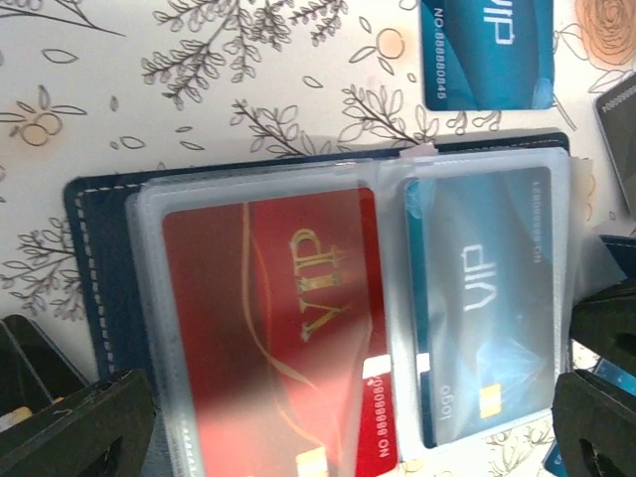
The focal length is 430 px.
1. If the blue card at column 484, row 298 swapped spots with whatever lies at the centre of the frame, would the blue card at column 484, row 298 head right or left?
Left.
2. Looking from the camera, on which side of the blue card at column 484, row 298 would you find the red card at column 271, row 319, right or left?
Left.
